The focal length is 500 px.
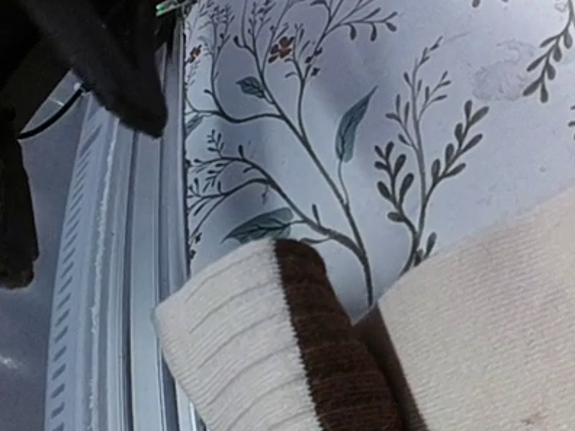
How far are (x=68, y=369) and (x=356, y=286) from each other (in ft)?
0.567

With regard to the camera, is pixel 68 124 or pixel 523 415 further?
pixel 68 124

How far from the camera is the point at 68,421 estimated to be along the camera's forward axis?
0.209 metres

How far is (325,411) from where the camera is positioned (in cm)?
8.1

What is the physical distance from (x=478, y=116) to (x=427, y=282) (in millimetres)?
57

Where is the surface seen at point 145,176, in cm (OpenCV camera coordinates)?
(-7.5, -2.1, 25.5)

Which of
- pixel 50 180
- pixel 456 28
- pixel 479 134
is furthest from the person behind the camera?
pixel 50 180

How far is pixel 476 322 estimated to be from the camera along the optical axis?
8.6 centimetres

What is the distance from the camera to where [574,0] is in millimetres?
118

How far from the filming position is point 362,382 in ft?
0.283

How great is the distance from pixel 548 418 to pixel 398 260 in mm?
61

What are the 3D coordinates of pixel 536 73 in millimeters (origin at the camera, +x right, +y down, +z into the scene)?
(66, -39, 118)

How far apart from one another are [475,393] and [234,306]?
0.050 meters

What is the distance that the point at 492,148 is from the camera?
11.9cm

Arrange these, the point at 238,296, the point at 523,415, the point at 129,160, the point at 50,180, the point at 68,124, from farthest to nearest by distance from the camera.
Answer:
the point at 68,124, the point at 50,180, the point at 129,160, the point at 238,296, the point at 523,415

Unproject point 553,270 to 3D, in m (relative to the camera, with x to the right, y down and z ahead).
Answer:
(0.048, 0.010, 0.080)

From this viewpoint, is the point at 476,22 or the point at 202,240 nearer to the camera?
the point at 476,22

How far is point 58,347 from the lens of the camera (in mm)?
246

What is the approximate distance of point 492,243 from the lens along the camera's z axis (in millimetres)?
88

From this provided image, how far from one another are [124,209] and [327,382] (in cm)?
19.9

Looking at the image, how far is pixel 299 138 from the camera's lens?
0.579 ft

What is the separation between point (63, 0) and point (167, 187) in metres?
0.138

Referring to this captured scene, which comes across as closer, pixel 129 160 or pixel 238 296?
pixel 238 296
